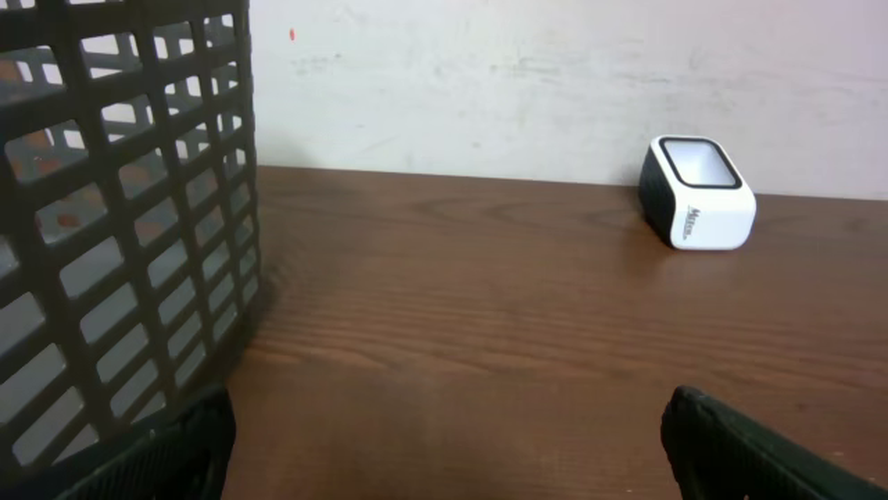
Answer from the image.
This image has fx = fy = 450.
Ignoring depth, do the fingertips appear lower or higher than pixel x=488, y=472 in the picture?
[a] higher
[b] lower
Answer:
a
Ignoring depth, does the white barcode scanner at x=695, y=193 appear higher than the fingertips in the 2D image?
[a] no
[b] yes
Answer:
b
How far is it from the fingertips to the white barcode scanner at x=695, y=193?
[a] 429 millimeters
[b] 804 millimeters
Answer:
a
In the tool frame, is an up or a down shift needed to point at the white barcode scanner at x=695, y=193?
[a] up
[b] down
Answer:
b
